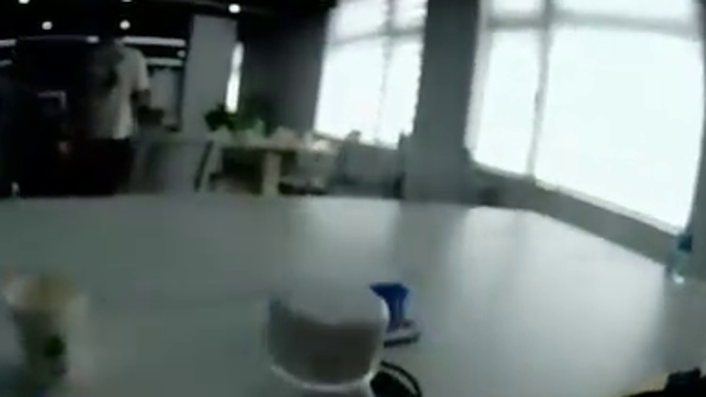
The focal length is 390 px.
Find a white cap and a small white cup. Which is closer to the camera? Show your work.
White cap: pixel (324, 332), depth: about 8.9 cm
Small white cup: pixel (48, 308), depth: about 24.1 cm
Compare the depths: 8.9 < 24.1
Closer to the camera: white cap
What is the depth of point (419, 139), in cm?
144.1
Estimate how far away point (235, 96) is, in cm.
553.8
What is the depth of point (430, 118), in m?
2.845
